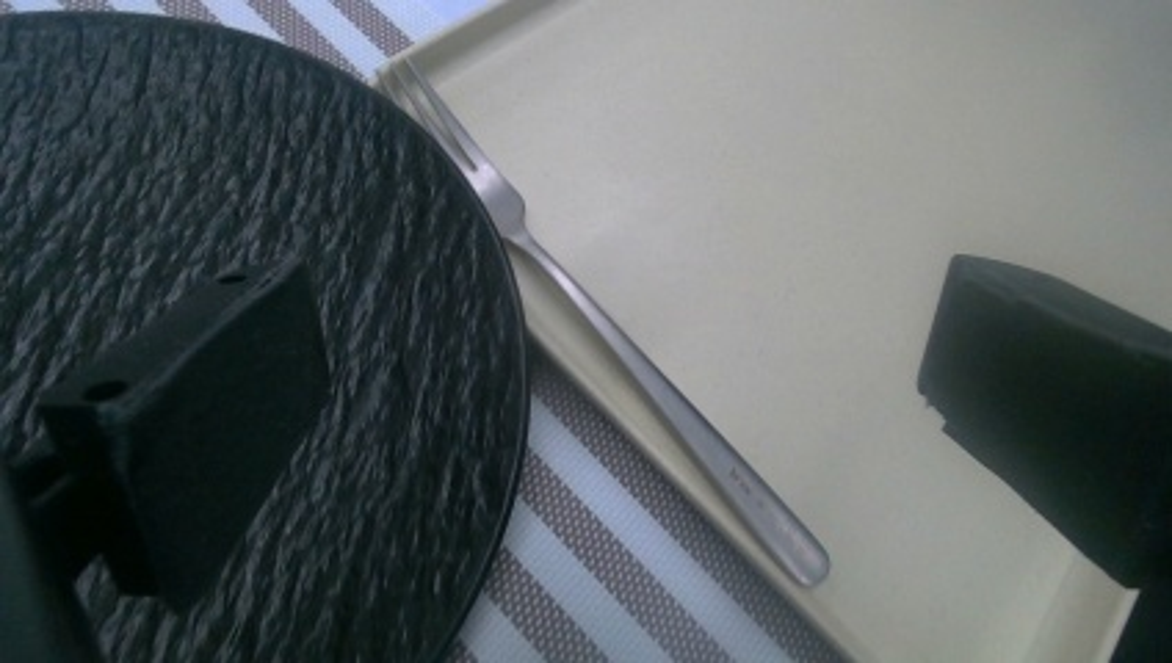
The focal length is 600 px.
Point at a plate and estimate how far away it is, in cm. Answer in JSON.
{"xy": [205, 158], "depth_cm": 16.5}
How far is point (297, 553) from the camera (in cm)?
13.2
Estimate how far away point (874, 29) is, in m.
0.249
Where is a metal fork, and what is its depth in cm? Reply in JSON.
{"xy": [775, 526], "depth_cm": 16.3}
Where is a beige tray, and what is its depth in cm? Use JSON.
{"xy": [764, 150], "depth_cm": 21.5}
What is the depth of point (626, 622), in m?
0.154
